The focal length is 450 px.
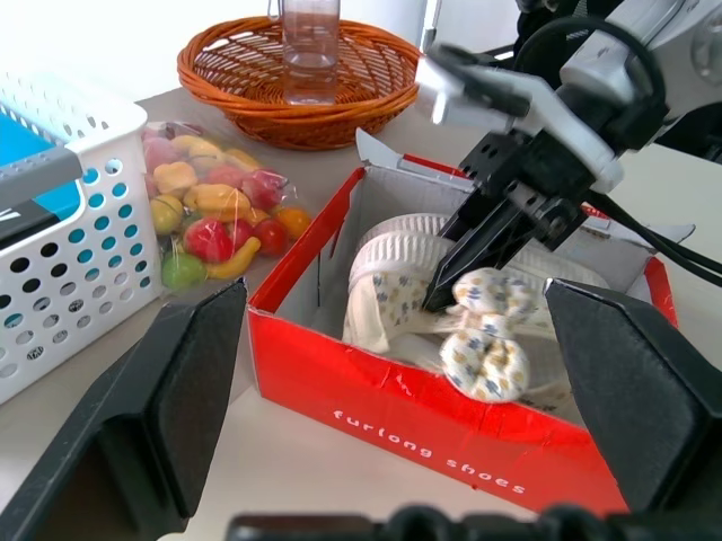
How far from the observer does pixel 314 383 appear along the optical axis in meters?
0.226

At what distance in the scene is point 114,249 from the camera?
255 mm

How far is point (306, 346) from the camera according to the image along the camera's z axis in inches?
8.10

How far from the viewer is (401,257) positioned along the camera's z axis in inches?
9.52

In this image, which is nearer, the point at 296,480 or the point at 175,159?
the point at 296,480

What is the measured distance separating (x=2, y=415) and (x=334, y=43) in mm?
431

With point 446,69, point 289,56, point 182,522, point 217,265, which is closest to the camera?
point 182,522

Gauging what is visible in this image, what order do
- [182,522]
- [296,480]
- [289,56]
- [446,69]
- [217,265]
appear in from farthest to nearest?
[289,56]
[217,265]
[296,480]
[446,69]
[182,522]

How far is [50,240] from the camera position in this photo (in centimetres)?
21.8

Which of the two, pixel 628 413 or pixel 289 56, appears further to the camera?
pixel 289 56

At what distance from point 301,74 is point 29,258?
1.153ft

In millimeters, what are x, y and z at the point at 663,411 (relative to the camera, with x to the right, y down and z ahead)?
(45, 21, 65)

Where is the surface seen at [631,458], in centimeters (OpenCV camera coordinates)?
(4.4, 3.1, 7.1)

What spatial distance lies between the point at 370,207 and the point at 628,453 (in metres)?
0.266

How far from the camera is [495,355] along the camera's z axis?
187 mm

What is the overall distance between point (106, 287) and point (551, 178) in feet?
0.830

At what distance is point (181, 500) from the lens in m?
0.068

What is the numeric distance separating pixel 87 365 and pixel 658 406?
0.297 m

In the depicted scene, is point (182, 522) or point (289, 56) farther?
point (289, 56)

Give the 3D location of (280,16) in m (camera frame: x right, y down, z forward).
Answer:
(-0.082, -0.265, 0.454)

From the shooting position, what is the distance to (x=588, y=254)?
0.921 ft

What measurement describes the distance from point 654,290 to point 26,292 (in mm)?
343

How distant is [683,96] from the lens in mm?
200
